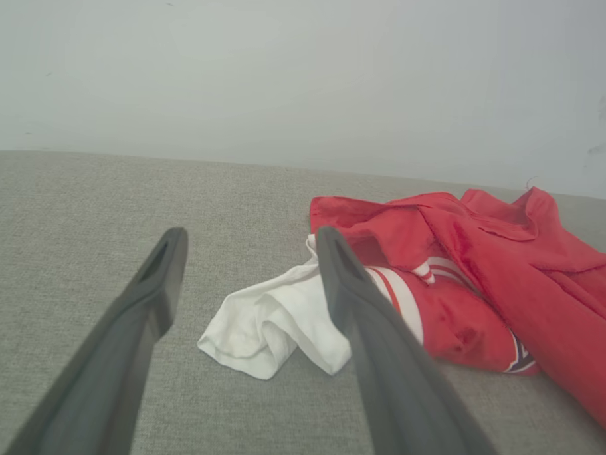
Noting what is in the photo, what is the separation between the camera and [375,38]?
1.712ft

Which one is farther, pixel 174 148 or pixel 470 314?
pixel 174 148

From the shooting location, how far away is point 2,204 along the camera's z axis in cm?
26.7

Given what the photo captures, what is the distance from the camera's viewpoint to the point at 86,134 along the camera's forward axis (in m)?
0.543

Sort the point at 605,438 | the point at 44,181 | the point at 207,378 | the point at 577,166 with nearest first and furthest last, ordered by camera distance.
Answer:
1. the point at 207,378
2. the point at 605,438
3. the point at 44,181
4. the point at 577,166

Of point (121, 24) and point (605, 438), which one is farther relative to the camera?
point (121, 24)

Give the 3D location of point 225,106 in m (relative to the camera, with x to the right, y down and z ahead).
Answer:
(-0.136, -0.213, 0.550)

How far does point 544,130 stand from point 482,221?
1.716ft

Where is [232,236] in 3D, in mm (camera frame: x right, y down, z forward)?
(-63, 8, 284)

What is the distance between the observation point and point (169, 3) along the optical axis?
0.445 meters

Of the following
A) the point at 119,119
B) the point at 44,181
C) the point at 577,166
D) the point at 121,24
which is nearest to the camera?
the point at 44,181

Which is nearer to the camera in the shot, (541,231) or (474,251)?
(474,251)

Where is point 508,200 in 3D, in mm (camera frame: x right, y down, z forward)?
(274, -37, 462)

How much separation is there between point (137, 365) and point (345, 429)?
6.11 inches

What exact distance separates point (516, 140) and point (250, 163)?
52.8 centimetres

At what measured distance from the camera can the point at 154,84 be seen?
1.675 feet

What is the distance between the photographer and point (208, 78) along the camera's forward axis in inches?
20.43

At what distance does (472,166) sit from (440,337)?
600mm

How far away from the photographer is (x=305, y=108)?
1.881 feet

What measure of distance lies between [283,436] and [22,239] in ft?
0.814

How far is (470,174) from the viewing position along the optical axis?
709mm

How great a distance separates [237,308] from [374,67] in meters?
0.492

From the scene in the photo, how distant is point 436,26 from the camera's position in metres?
0.525
